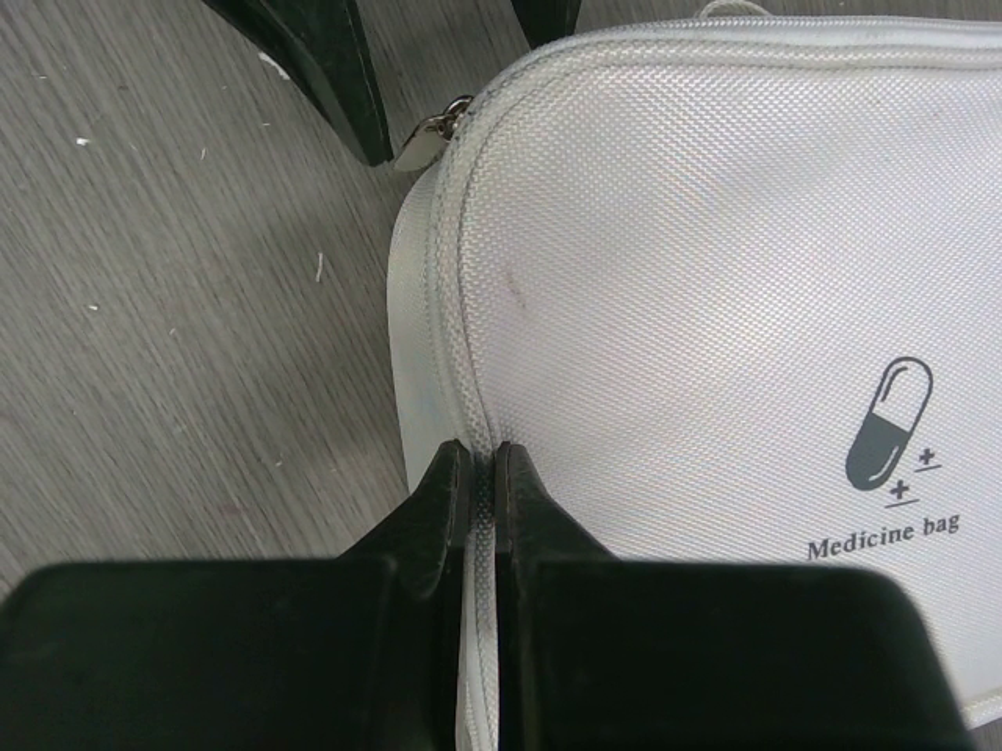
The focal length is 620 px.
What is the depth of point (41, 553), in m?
0.198
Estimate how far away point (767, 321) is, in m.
0.162
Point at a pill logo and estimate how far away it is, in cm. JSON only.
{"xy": [902, 395], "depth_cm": 17.9}
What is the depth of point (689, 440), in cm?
16.3
